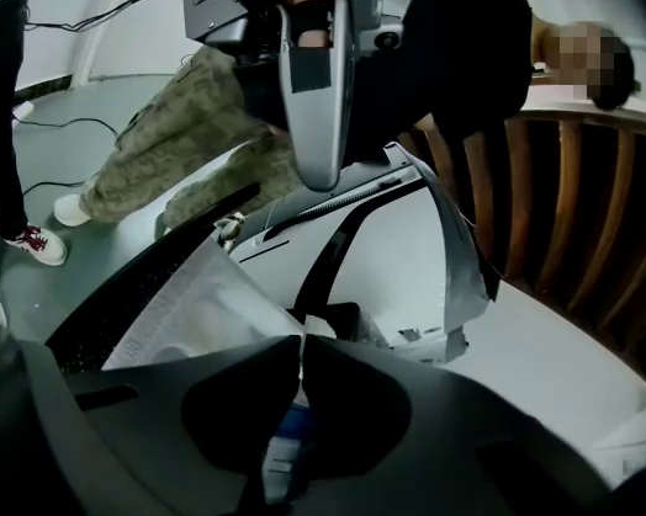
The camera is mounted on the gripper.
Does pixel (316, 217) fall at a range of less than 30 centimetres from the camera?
no

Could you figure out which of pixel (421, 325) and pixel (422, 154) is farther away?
pixel (422, 154)

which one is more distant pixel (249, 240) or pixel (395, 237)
pixel (249, 240)

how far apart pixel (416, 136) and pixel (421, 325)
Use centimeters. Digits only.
139.2

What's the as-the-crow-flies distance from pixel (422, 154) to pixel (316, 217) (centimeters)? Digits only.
130.5

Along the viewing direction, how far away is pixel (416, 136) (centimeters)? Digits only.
118.8

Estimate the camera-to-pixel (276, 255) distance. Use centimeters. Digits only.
56.4

